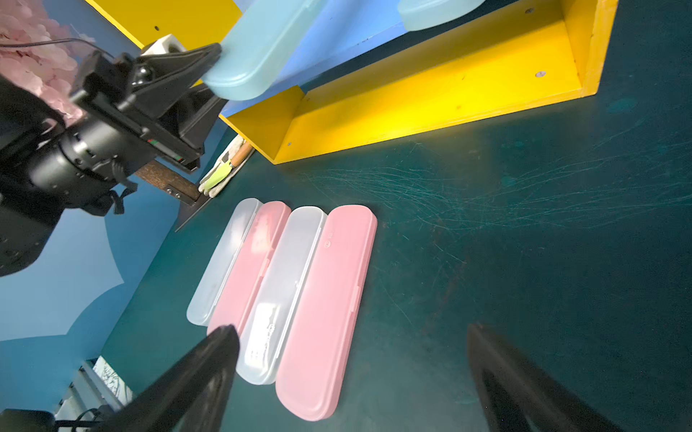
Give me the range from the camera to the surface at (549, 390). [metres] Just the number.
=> 0.060
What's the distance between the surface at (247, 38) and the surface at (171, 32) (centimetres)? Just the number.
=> 25.5
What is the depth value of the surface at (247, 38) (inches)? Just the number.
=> 8.8
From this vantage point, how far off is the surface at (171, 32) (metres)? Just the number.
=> 0.372
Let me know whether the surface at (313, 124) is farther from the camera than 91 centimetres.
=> No.
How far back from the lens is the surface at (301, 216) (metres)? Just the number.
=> 0.386
